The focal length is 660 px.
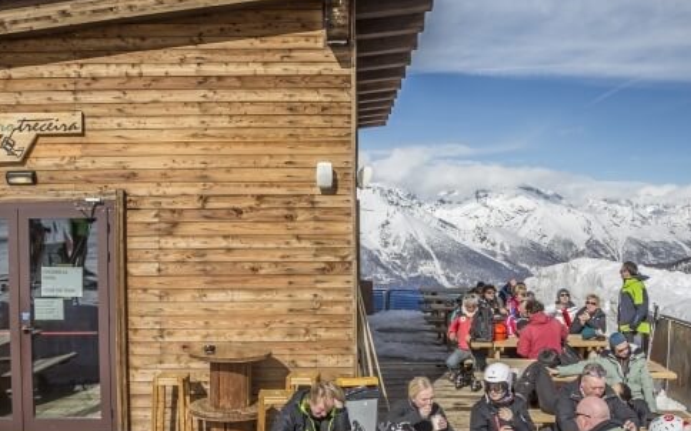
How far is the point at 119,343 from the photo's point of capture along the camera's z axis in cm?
755

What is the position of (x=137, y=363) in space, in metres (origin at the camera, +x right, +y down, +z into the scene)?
(-2.38, 1.70, 7.65)

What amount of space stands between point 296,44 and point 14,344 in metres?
4.70

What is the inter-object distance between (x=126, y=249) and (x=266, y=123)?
7.04 feet

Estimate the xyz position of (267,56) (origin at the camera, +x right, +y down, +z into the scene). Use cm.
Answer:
(-88, -181, 759)

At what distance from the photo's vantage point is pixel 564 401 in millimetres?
6180

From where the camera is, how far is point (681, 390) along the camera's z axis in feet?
33.3

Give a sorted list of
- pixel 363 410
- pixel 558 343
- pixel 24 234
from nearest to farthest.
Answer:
pixel 363 410 → pixel 24 234 → pixel 558 343

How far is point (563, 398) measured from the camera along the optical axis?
20.3ft

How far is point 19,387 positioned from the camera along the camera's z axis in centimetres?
772

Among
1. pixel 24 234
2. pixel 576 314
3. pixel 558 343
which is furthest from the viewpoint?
pixel 576 314

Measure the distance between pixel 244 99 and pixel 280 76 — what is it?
0.48 meters

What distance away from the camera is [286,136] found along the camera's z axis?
7583 millimetres

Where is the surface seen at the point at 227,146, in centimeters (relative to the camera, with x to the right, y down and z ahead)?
(-134, -79, 760)

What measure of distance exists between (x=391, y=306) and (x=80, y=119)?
20.8 meters

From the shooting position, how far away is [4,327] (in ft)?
25.4

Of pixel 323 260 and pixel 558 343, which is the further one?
pixel 558 343

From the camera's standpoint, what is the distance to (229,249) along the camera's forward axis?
7.58 metres

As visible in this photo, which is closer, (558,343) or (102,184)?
(102,184)

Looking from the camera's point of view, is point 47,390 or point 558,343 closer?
point 47,390

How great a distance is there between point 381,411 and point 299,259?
3.04 m

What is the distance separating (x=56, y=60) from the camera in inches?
304

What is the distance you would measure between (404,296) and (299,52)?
20.6 m
